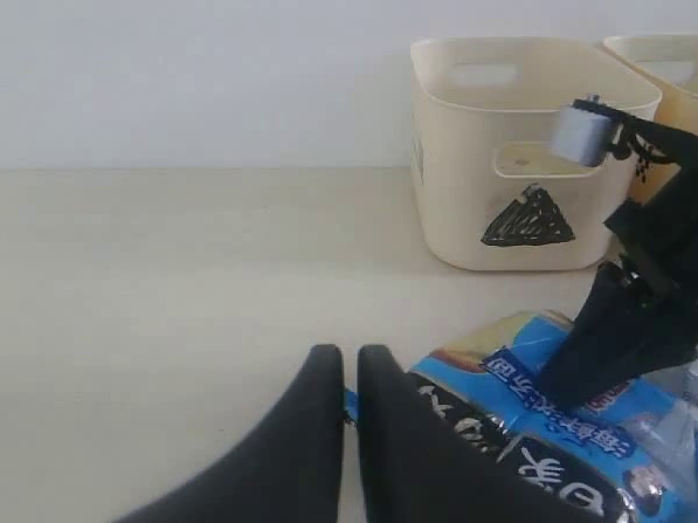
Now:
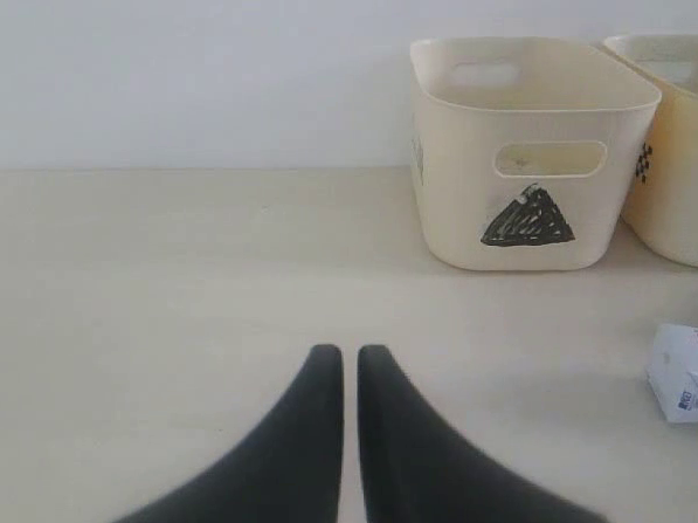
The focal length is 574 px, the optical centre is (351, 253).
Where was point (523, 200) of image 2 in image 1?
[523, 200]
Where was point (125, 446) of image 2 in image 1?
[125, 447]
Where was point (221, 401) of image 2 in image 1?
[221, 402]
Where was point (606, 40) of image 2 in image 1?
[606, 40]
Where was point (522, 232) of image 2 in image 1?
[522, 232]
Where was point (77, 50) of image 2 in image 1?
[76, 50]
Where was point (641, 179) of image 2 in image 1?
[641, 179]
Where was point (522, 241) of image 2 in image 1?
[522, 241]
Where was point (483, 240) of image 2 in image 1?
[483, 240]
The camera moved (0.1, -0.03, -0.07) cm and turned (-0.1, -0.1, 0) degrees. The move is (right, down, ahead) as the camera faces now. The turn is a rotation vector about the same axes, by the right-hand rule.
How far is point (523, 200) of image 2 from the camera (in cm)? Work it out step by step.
Same point in image 1: (523, 200)
Lens distortion: small
Without the rotation = (523, 200) rotated by (0.1, 0.1, 0) degrees = (524, 199)
Shift in x = 524 - 523 = 1 px, too small to triangulate
Estimated depth ~ 42.0 cm
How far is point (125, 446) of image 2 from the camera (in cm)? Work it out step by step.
Same point in image 1: (125, 447)
Lens distortion: small
Without the rotation = (125, 447) rotated by (0.1, 0.1, 0) degrees = (126, 446)
Shift in x = 126 - 125 = 1 px, too small to triangulate
Estimated depth ~ 32.1 cm
